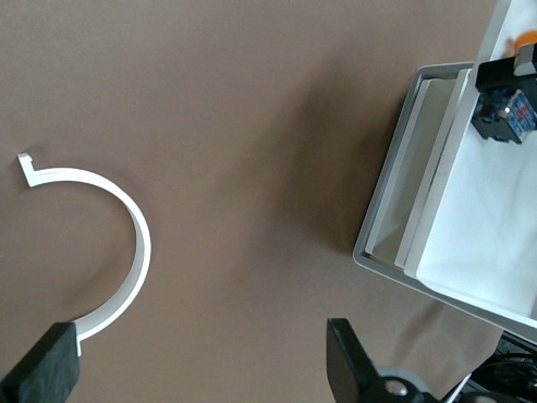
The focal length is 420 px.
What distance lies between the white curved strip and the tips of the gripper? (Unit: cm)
27.9

